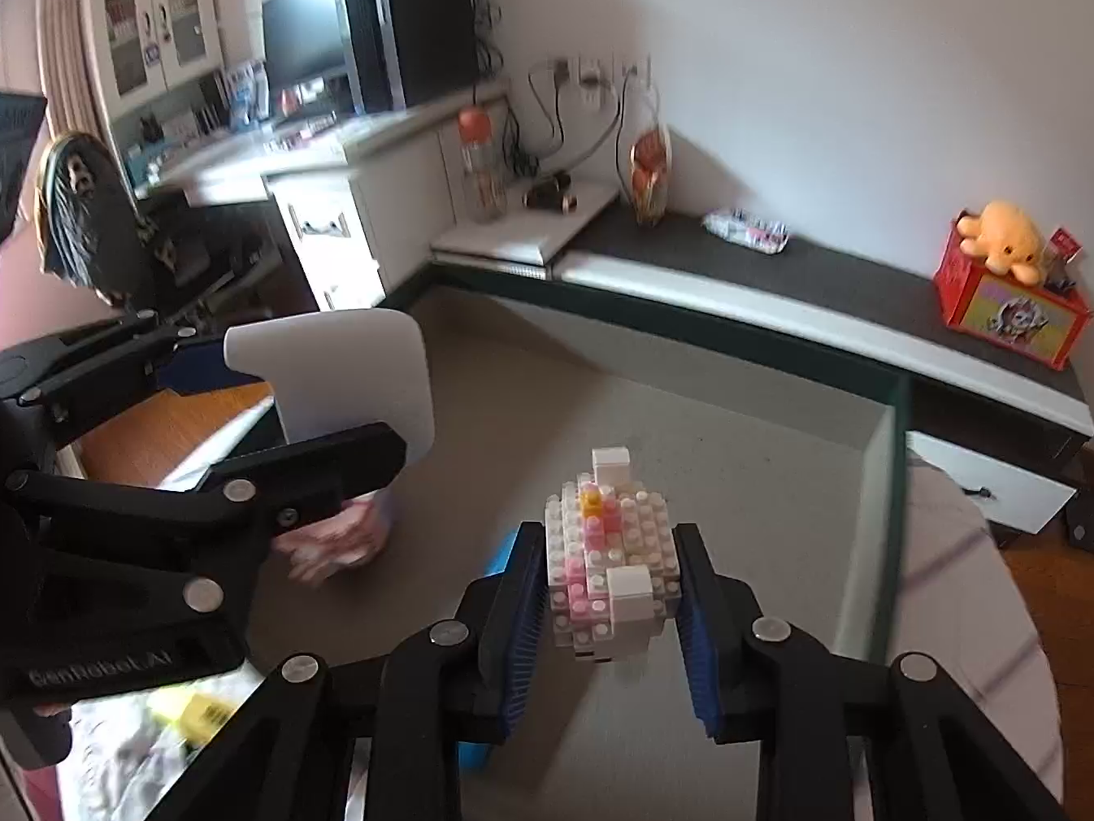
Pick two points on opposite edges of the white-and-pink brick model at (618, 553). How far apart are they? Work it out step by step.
Physical span ≈ 2.6 cm
Endpoints: (546, 557), (675, 550)
Apparent span = √((675 − 546)² + (557 − 550)²) = 129 px
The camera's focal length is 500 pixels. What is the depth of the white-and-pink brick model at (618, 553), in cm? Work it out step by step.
Distance = focal length × physical span ÷ apparent span = 500 × 2.6 ÷ 129 = 10.1 cm
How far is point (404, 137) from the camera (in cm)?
83.9
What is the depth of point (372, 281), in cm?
94.6
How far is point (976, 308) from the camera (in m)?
0.78
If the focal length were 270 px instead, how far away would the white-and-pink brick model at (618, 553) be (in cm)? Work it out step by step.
Distance = focal length × physical span ÷ apparent span = 270 × 2.6 ÷ 129 = 5.4 cm
